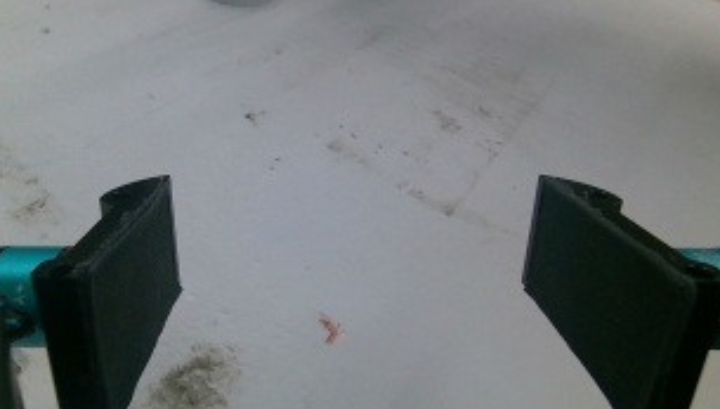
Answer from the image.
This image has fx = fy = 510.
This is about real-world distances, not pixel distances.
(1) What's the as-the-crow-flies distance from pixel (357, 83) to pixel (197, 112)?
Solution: ~10.5 centimetres.
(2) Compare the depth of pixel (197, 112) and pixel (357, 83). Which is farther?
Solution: Pixel (357, 83).
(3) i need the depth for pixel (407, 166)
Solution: ~27.8 centimetres.
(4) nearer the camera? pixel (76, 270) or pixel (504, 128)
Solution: Pixel (76, 270).
